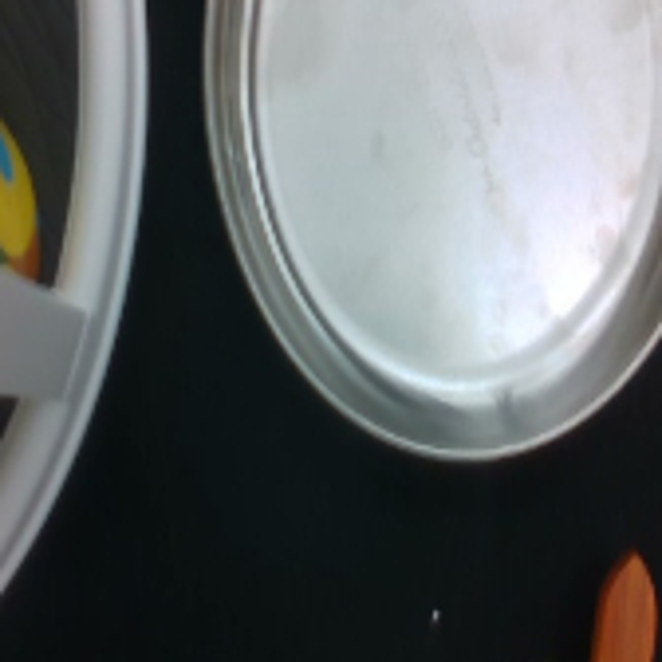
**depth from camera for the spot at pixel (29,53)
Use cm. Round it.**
approximately 31 centimeters

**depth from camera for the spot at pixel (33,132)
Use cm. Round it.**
approximately 31 centimeters

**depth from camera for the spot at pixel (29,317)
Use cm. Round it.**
approximately 25 centimeters

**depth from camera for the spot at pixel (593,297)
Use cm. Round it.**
approximately 32 centimeters

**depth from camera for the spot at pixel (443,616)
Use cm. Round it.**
approximately 32 centimeters

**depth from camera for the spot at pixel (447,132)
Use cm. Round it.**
approximately 32 centimeters

